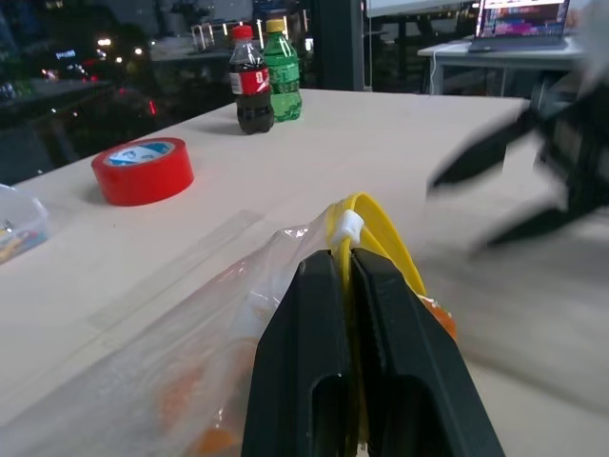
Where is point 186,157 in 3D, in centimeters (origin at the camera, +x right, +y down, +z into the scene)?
(-14.6, -9.8, 45.7)

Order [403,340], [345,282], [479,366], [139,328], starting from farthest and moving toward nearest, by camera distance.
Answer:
[139,328]
[479,366]
[345,282]
[403,340]

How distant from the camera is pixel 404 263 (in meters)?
0.162

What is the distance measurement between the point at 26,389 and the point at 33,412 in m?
0.021

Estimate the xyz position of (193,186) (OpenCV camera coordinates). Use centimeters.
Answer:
(-13.7, -6.3, 45.9)

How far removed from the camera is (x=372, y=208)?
0.147 m

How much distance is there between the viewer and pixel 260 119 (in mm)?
599

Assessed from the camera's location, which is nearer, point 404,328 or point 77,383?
point 404,328

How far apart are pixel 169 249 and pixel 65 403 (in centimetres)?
15.1

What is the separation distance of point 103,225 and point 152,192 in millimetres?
63

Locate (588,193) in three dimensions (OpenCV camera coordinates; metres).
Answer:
(0.146, -0.023, 0.193)

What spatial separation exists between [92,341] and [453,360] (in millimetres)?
255

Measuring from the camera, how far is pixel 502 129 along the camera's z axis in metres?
0.219

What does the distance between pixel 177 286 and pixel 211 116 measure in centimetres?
53.6

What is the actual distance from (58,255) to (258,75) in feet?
1.216

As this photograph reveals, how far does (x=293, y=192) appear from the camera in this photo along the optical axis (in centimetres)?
41.3

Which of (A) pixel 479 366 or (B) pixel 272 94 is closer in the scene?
(A) pixel 479 366

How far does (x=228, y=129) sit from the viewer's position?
2.104ft

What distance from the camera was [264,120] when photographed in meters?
0.603

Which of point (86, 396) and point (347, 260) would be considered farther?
point (86, 396)

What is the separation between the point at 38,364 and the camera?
23.7 centimetres

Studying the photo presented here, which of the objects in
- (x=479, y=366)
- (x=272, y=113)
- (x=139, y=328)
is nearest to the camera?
(x=479, y=366)

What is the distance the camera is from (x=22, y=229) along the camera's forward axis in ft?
1.174
